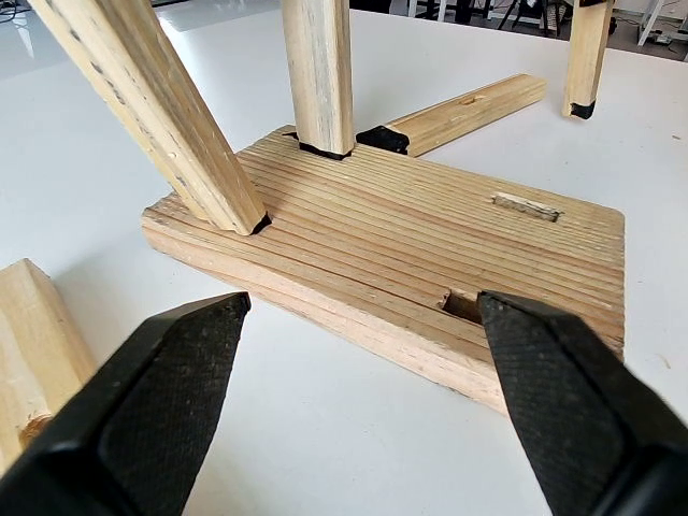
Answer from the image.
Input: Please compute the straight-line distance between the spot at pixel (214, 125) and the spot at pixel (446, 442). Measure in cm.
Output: 16.0 cm.
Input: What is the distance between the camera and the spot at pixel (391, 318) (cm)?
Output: 13.8 cm.
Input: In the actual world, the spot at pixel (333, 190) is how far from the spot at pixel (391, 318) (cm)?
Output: 9.8 cm.
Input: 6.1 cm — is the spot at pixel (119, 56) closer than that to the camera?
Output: Nope.
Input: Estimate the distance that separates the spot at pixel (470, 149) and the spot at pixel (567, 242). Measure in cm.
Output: 14.7 cm.
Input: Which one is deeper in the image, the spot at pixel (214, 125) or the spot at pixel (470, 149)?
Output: The spot at pixel (470, 149).
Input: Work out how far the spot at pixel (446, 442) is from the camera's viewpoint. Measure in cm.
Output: 13.0 cm.
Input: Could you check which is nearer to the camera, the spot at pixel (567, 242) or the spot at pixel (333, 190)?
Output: The spot at pixel (567, 242).
